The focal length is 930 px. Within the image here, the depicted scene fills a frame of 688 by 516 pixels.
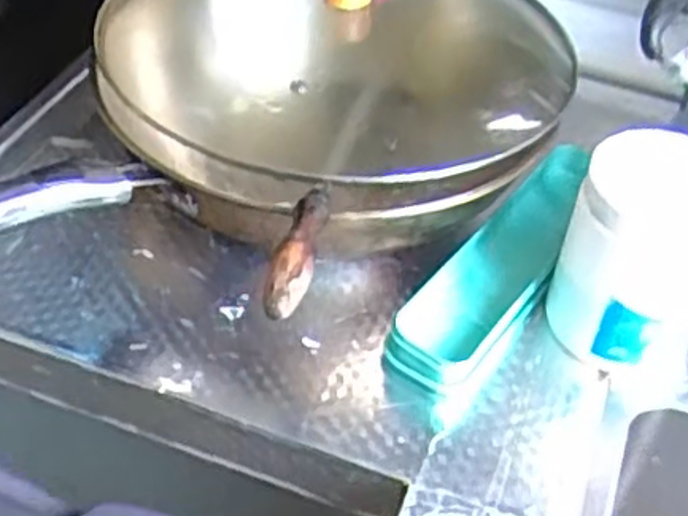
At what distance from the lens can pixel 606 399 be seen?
22.16 inches

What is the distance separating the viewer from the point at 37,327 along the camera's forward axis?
1.837ft

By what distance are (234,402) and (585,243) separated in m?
0.222

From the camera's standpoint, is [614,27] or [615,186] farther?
[614,27]

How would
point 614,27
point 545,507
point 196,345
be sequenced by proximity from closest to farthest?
1. point 545,507
2. point 196,345
3. point 614,27

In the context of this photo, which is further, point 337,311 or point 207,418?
point 337,311

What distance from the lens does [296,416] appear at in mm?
531

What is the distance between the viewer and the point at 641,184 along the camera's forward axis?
52.8 cm

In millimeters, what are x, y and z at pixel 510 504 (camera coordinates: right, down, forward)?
(90, 133, 501)

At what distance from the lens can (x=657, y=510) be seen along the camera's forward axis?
0.618 metres

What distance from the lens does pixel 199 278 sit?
0.600 metres

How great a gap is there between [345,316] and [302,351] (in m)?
0.044

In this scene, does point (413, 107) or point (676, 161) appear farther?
point (413, 107)

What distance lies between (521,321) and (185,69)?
0.978 ft

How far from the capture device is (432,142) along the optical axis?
26.43 inches

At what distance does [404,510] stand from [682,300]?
0.210m

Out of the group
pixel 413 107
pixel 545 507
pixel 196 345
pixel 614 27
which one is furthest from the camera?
pixel 614 27

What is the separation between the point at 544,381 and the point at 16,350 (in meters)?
0.317

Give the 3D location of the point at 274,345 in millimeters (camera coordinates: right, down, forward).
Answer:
(-43, 53, 567)

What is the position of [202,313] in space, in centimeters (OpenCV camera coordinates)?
(-8.8, 3.5, 58.0)

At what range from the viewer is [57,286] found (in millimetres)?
585

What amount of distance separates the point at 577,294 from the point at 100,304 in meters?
0.291

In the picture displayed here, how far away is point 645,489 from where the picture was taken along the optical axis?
60.5cm
